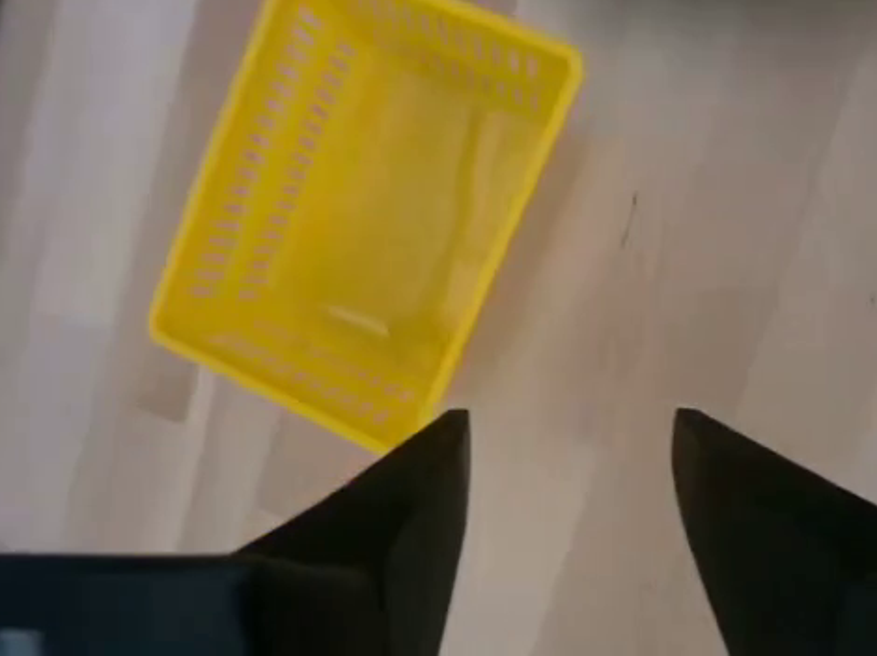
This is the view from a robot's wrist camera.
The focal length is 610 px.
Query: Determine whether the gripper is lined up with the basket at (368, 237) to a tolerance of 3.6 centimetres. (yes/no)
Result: No
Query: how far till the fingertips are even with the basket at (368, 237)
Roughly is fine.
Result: Approximately 0.17 metres
